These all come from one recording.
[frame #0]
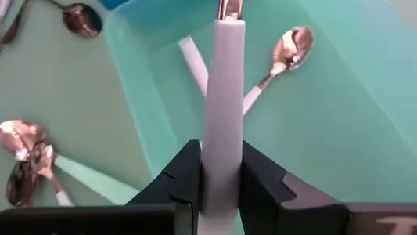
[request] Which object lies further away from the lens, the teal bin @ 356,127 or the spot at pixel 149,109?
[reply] spot at pixel 149,109
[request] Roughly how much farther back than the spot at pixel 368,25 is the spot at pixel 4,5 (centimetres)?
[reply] 9.5
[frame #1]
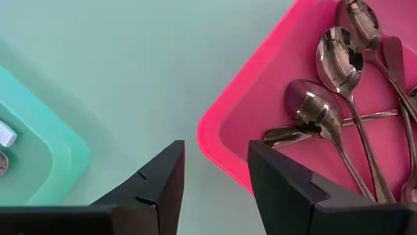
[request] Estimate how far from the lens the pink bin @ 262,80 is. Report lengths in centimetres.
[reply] 22.9
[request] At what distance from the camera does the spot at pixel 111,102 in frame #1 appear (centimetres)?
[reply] 24.1
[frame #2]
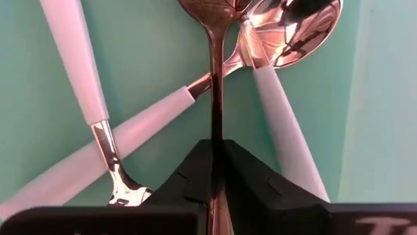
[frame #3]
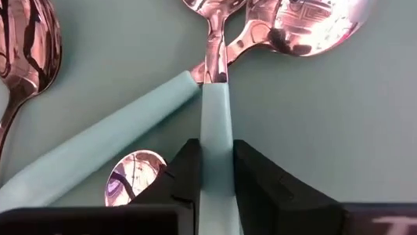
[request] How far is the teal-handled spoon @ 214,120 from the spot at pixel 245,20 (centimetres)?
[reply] 3.6
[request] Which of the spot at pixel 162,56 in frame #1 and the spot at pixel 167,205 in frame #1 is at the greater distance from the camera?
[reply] spot at pixel 162,56 in frame #1
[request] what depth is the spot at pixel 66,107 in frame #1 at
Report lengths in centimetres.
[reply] 24.2
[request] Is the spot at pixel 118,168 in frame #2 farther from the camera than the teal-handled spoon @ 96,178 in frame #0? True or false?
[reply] False
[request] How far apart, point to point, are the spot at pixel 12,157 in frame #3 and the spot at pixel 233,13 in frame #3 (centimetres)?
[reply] 10.6
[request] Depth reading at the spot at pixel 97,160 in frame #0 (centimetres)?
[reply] 25.1
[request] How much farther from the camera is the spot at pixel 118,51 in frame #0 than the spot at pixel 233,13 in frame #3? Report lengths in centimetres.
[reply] 12.4
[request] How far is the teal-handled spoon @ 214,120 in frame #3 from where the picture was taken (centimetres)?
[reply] 8.9
